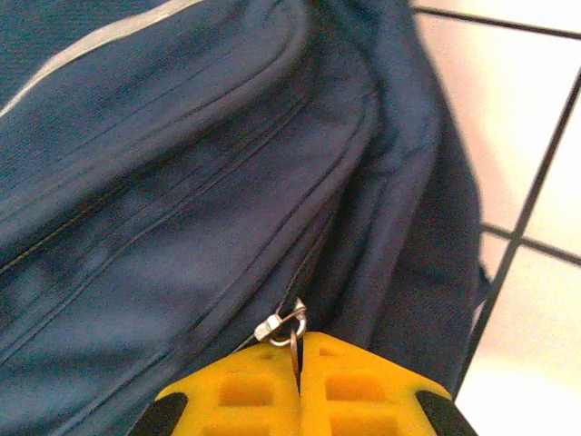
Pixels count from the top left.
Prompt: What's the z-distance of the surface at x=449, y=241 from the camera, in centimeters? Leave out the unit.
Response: 14.8

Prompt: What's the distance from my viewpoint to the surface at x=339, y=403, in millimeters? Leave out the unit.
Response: 60

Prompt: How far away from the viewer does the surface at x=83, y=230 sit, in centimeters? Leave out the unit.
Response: 10.9

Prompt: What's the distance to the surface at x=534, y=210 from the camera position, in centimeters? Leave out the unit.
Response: 15.3

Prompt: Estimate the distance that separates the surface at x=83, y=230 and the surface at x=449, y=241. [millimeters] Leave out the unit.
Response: 136

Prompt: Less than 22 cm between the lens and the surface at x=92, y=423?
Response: Yes.

